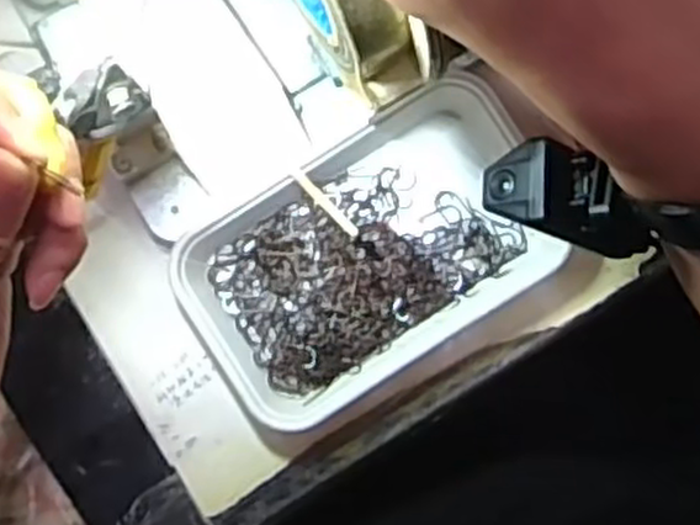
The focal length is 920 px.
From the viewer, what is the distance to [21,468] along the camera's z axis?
1.529 ft

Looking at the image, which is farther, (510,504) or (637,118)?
(510,504)

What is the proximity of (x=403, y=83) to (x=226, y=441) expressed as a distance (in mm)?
220

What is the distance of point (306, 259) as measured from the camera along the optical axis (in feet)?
1.483

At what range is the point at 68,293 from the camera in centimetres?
46.2

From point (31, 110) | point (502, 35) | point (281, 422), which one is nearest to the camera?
point (502, 35)

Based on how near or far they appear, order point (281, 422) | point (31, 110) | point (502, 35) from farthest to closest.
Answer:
point (281, 422), point (31, 110), point (502, 35)

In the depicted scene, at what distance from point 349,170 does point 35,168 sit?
0.207 meters

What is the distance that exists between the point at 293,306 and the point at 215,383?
5.6 cm

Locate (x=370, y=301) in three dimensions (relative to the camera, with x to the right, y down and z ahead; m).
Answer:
(0.010, 0.019, 0.450)

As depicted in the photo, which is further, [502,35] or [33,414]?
[33,414]

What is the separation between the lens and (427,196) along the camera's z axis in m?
0.454

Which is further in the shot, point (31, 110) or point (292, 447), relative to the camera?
point (292, 447)

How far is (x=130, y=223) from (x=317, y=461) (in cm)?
15.1

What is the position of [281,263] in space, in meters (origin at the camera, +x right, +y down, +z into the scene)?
(-0.034, 0.000, 0.454)

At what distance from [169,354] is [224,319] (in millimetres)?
35

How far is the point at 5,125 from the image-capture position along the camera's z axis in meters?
0.269

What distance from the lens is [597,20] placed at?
0.794ft

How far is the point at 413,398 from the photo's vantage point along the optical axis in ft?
1.495

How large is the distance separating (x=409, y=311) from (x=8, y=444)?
8.45 inches

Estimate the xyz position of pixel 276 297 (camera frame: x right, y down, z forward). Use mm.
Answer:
(-36, 17, 454)

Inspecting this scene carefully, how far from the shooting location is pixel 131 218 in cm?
45.7

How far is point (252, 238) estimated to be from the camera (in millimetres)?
455
